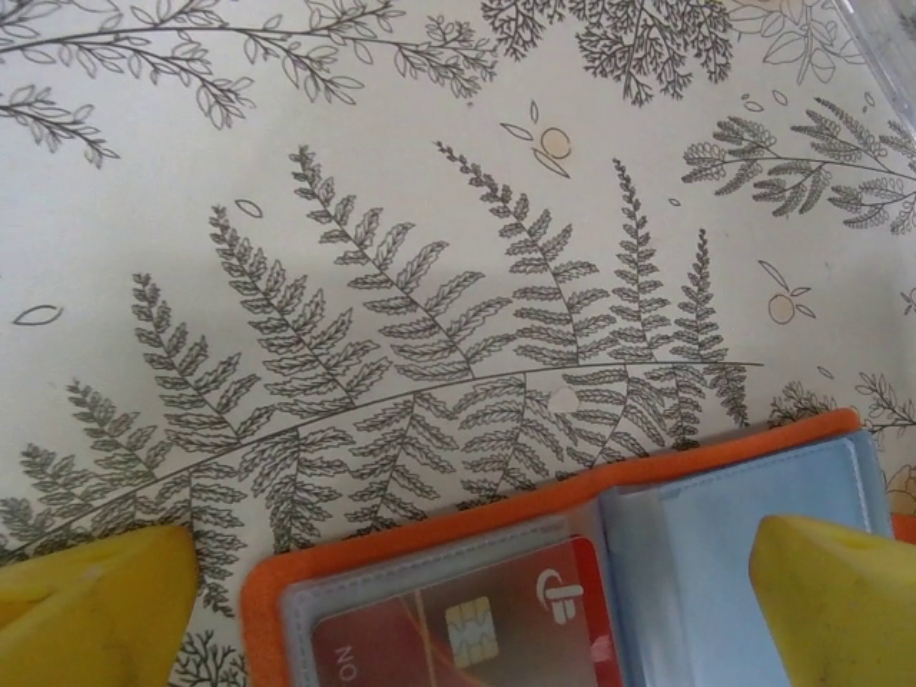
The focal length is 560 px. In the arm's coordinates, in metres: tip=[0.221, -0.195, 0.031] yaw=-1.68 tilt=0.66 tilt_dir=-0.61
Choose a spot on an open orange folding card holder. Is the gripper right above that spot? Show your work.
Open orange folding card holder: at (744, 501)
Spot straight below the gripper: (457, 538)
Error right in the image ≈ 0.063 m
Error up in the image ≈ 0.003 m
Image right, in the arm's axes = (cos(yaw), sin(yaw)) = (cos(-1.68), sin(-1.68)) = (-0.109, -0.994)
Image up, in the arm's axes = (-sin(yaw), cos(yaw)) = (0.994, -0.109)
Move = error right × image right + error up × image up = 0.063 × (-0.109, -0.994) + 0.003 × (0.994, -0.109) = (-0.004, -0.063) m
New position = tip + move = (0.221, -0.195) + (-0.004, -0.063) = (0.217, -0.258) m
Length of the move = √((-0.004)² + (-0.063)²) = 0.063 m
Lined up (within 0.02 m)? 0.063 ≥ 0.02, so no
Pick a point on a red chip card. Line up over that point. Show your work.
Red chip card: at (473, 630)
Spot straight below the gripper: (457, 538)
Error right in the image ≈ 0.002 m
Error up in the image ≈ -0.015 m
Image right, in the arm's axes = (cos(yaw), sin(yaw)) = (cos(-1.68), sin(-1.68)) = (-0.109, -0.994)
Image up, in the arm's axes = (-sin(yaw), cos(yaw)) = (0.994, -0.109)
Move = error right × image right + error up × image up = 0.002 × (-0.109, -0.994) + (-0.015) × (0.994, -0.109) = (-0.015, 0.000) m
New position = tip + move = (0.221, -0.195) + (-0.015, 0.000) = (0.206, -0.195) m
Length of the move = √((-0.015)² + 0.000²) = 0.015 m
Already lined up (within 0.02 m)? 0.015 < 0.02, so yes
